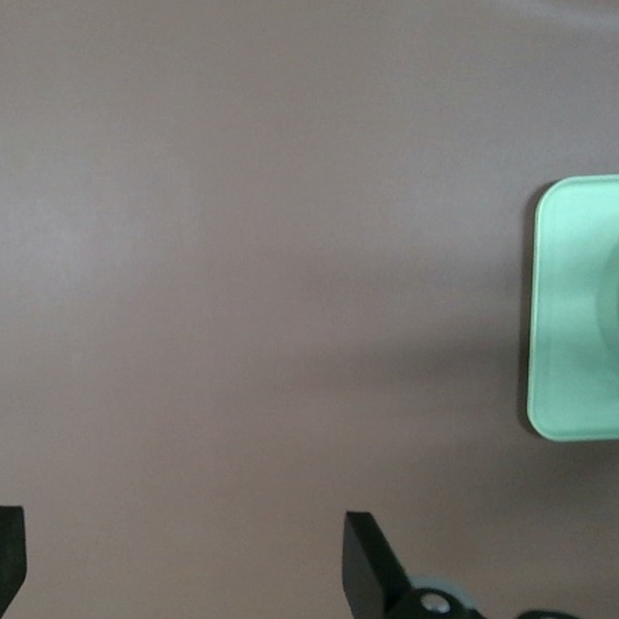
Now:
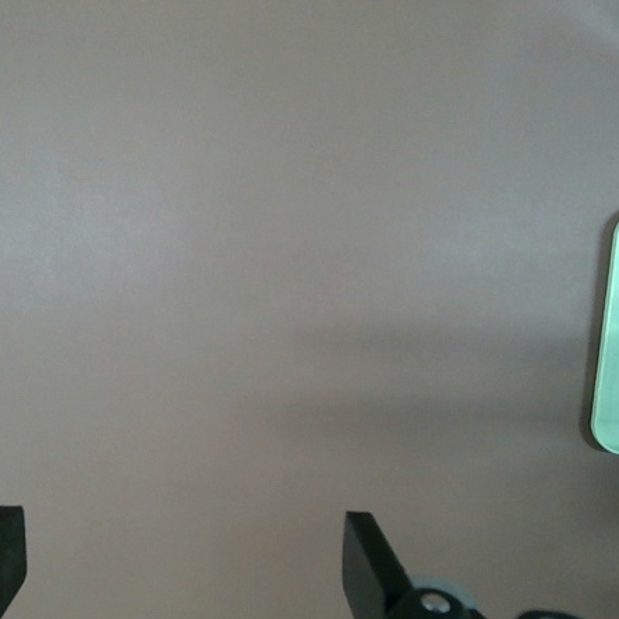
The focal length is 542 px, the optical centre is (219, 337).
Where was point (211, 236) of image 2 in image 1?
[115, 253]
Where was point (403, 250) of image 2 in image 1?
[316, 249]
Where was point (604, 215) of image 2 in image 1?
[524, 193]
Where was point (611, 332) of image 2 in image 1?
[541, 316]
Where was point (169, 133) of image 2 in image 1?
[60, 150]
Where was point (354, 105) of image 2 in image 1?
[249, 101]
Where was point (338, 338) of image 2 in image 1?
[257, 346]
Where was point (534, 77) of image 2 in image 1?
[438, 52]
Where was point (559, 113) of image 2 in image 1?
[468, 88]
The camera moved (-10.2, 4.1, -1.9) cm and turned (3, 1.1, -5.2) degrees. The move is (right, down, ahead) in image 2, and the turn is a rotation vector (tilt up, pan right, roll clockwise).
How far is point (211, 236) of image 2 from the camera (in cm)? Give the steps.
In image 1: (115, 253)
Lens distortion: small
Corrected for the turn = (115, 253) rotated by (-3, -1.1, 5.2) degrees = (112, 272)
Disparity in x = 112 − 211 = -99 px
Pixels from centre = 112 − 219 = -107 px
Depth = (focal length × move right − pixels from centre × move ahead) ÷ disparity = (542 × (-10.2) − (-107) × (-1.9)) ÷ (-99) = (-5528.4 − 203.3) ÷ (-99) = -5731.7 ÷ (-99) = 57.9 cm
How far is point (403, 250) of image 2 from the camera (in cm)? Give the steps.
In image 1: (316, 249)
Lens distortion: small
Corrected for the turn = (316, 249) rotated by (-3, -1.1, 5.2) degrees = (311, 287)
Disparity in x = 311 − 403 = -92 px
Pixels from centre = 311 − 219 = 92 px
Depth = (focal length × move right − pixels from centre × move ahead) ÷ disparity = (542 × (-10.2) − 92 × (-1.9)) ÷ (-92) = (-5528.4 − (-174.8)) ÷ (-92) = -5353.6 ÷ (-92) = 58.2 cm
